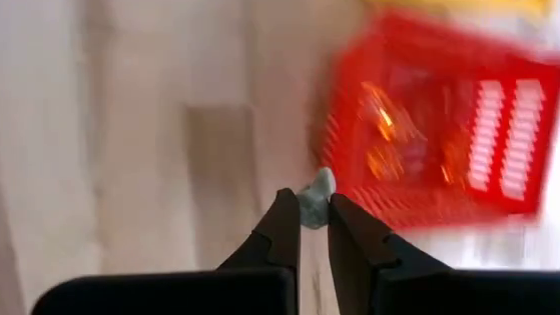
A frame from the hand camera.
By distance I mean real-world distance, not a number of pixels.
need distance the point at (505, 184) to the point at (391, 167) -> 8.2 centimetres.
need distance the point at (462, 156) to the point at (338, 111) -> 10.9 centimetres.
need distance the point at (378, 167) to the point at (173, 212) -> 13.4 centimetres.
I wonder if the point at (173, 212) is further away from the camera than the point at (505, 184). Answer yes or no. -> No.
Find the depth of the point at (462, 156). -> 24.0 centimetres.
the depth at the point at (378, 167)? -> 22.1 centimetres.
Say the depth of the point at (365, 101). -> 20.4 centimetres.
